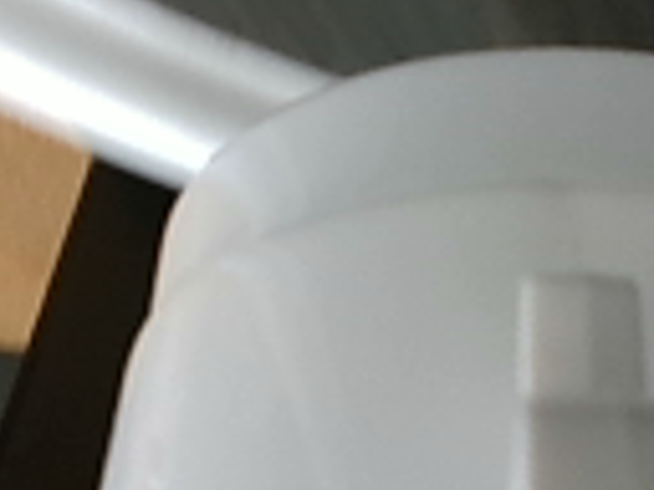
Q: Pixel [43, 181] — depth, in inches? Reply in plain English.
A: Pixel [43, 181] has a depth from the camera of 26.8in.
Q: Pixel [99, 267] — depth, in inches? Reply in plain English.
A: Pixel [99, 267] has a depth from the camera of 21.2in.
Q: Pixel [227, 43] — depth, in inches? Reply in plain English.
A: Pixel [227, 43] has a depth from the camera of 7.1in.
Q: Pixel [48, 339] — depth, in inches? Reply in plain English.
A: Pixel [48, 339] has a depth from the camera of 20.8in.
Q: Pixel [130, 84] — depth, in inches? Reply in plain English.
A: Pixel [130, 84] has a depth from the camera of 7.1in.
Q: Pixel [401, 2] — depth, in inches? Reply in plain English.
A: Pixel [401, 2] has a depth from the camera of 6.5in.
